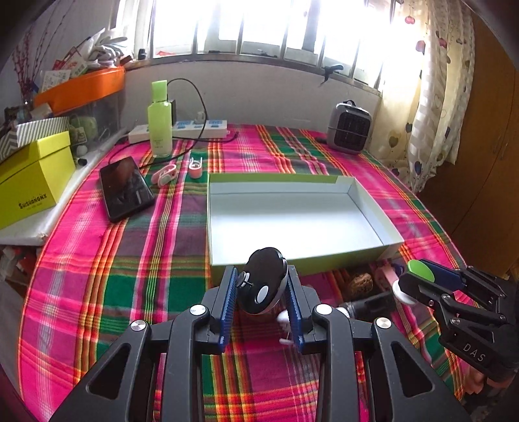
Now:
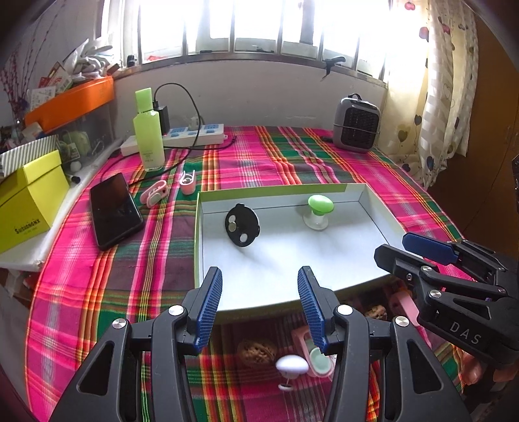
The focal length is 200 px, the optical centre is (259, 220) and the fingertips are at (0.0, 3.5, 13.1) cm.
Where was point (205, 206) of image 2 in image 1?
[213, 187]
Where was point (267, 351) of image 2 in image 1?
[269, 306]
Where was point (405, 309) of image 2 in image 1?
[390, 282]
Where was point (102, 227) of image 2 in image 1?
[114, 201]
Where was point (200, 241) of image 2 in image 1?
[209, 216]
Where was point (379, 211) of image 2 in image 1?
[365, 201]
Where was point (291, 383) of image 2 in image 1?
[291, 337]
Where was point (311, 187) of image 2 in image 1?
[306, 177]
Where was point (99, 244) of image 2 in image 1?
[110, 216]
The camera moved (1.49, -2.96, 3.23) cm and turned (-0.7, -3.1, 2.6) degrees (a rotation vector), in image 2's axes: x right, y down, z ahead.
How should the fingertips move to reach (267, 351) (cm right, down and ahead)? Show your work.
Same point in image 1: (269, 306)
Lens distortion: too large to triangulate
Depth ≈ 12.3 cm
Right of the camera ≈ 0.6 cm
Down from the camera ≈ 9.5 cm
From the fingertips = (right, down, depth) - fingertips = (0.6, 9.5, 12.3) - (0.0, 3.5, 13.1) = (0.6, 6.0, -0.8) cm
Would the fingertips close on that exact spot? no
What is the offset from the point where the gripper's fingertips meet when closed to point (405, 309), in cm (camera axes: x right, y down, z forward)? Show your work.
Same point in image 1: (390, 282)
Lens distortion: too large to triangulate
Depth ≈ 14.3 cm
Right of the camera ≈ 14.2 cm
Down from the camera ≈ 8.7 cm
From the fingertips = (right, down, depth) - fingertips = (14.2, 8.7, 14.3) - (0.0, 3.5, 13.1) = (14.2, 5.2, 1.2) cm
Would the fingertips close on that exact spot? no
